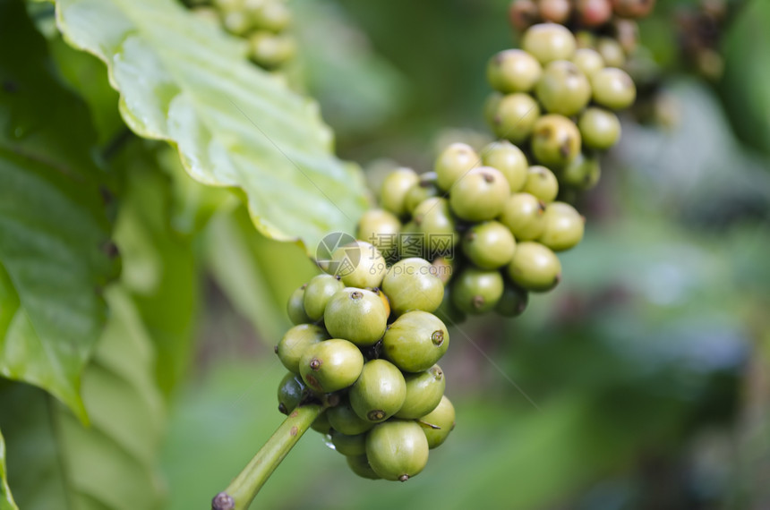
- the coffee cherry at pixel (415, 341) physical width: 0.01 m.
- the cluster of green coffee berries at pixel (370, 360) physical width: 0.03 m.
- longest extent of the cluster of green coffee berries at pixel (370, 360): 0.05 m.
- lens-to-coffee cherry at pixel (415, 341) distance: 0.20 m.
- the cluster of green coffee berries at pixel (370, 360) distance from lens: 0.21 m.
